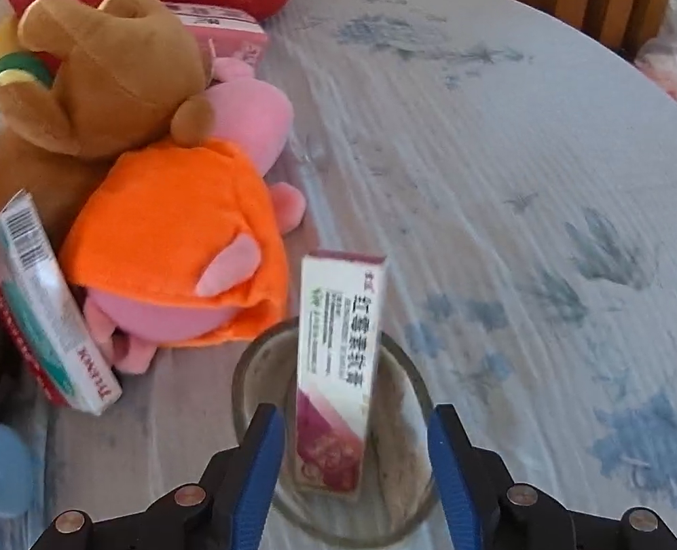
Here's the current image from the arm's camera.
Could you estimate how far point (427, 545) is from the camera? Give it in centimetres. 15.5 cm
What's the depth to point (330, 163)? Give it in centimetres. 27.9 cm
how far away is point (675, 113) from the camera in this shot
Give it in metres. 0.287 m
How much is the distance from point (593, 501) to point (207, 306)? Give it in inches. 7.9 in
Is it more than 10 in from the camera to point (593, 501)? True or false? False
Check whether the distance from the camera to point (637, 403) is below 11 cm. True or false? False
